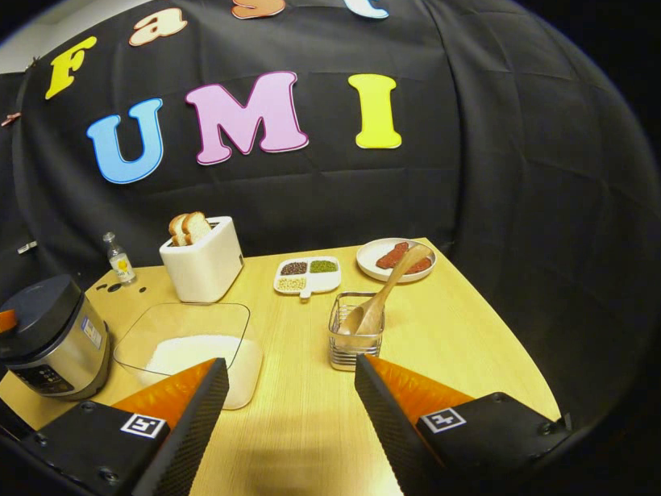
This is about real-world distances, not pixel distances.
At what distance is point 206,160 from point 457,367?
34.23 inches

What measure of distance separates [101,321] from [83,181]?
2.295ft

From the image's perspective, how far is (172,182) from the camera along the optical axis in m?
0.715

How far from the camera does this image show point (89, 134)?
52.6 cm

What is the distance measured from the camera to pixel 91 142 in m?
0.554

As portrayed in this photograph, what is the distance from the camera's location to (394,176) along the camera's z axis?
0.867 meters

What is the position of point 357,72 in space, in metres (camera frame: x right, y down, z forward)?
(0.125, -0.672, 0.684)

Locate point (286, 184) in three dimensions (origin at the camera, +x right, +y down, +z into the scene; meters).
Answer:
(-0.135, -0.231, 0.788)

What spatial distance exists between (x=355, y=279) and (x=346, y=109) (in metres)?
0.610

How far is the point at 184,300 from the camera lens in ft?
1.811

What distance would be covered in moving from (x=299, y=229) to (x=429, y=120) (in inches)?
26.62

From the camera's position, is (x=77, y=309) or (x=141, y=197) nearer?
(x=77, y=309)

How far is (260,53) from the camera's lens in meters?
0.588

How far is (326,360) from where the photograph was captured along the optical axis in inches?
15.06

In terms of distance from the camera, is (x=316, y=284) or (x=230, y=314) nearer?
(x=230, y=314)

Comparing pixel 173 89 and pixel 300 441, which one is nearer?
pixel 300 441

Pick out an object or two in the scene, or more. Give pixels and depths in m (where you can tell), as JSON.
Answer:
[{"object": "wire chopstick holder", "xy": [355, 338]}, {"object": "rice cooker", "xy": [48, 346]}, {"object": "wooden spoon", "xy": [383, 293]}, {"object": "white toaster", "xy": [201, 261], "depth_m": 0.507}, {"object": "divided dish", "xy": [308, 273], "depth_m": 0.633}, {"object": "small bottle", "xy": [118, 257], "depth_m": 0.590}]

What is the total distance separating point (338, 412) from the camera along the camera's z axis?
28.5 cm
